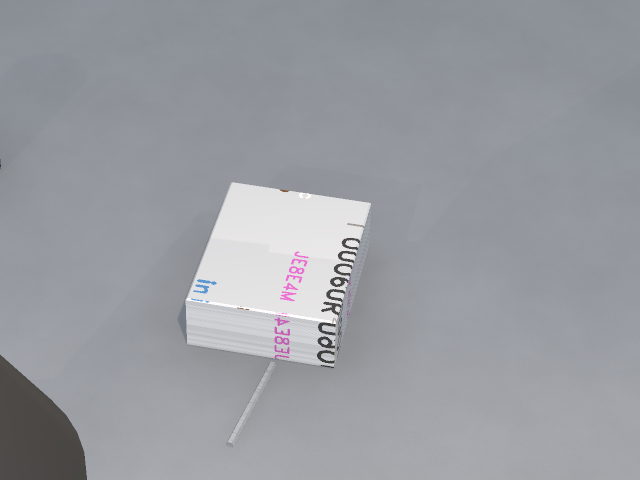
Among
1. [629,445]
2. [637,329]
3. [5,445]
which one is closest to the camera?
[5,445]

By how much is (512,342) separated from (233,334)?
0.429ft

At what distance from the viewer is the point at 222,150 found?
982 mm

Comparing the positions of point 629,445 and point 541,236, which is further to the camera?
point 541,236

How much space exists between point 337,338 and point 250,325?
4.0cm

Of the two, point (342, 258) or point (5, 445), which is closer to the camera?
point (5, 445)

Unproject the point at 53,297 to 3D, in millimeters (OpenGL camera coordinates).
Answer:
(-127, -27, -895)

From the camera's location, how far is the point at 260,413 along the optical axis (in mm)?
841

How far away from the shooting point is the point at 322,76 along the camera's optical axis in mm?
1034

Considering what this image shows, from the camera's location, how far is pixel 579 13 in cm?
108.5

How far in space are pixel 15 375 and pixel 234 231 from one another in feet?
1.320

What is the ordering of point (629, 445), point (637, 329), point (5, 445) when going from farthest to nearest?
point (637, 329) → point (629, 445) → point (5, 445)

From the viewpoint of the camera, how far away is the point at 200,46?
105.2 cm

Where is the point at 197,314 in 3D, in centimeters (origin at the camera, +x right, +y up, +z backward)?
(-5.6, -3.4, -85.8)

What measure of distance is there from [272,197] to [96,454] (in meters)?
0.162

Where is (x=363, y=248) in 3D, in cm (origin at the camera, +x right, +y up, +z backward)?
(2.1, -0.4, -90.4)

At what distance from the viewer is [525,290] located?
906 mm

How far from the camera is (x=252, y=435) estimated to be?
831mm

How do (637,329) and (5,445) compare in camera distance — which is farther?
(637,329)

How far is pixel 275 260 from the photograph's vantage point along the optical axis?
874 mm

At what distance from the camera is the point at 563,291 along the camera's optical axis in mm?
906

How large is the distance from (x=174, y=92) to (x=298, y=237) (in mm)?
169

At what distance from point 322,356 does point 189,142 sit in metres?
0.179
